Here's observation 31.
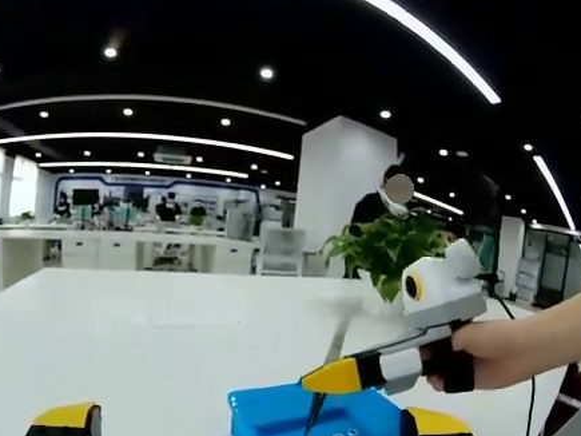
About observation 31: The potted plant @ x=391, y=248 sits 0.72 meters from the camera.
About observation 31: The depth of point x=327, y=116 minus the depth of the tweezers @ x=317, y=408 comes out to 3.66 meters.
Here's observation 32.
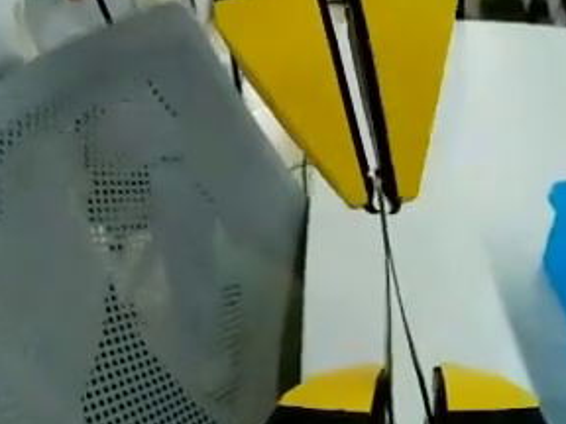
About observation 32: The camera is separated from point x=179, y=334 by 0.19 meters.
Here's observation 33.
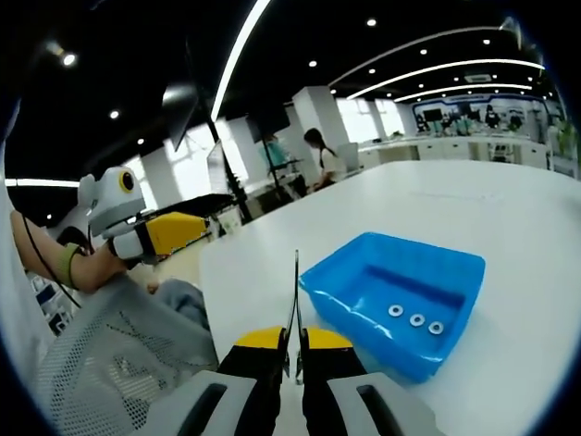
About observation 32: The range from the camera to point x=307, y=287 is 0.22 meters.
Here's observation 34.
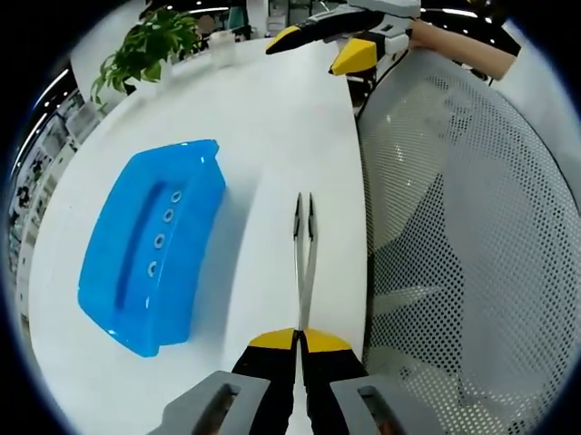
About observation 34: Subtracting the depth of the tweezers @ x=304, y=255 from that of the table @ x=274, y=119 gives 0.08 meters.
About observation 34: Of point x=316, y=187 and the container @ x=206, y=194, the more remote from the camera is point x=316, y=187.
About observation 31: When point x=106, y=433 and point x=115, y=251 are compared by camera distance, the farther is point x=115, y=251.
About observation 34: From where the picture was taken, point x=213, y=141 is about 0.13 meters away.
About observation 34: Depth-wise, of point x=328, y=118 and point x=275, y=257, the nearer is point x=275, y=257.
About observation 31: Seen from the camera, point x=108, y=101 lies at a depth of 3.17 meters.
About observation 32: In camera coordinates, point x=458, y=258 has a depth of 0.22 meters.
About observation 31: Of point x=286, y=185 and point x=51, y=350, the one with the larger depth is point x=286, y=185.
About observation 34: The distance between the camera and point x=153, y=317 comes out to 0.08 meters.
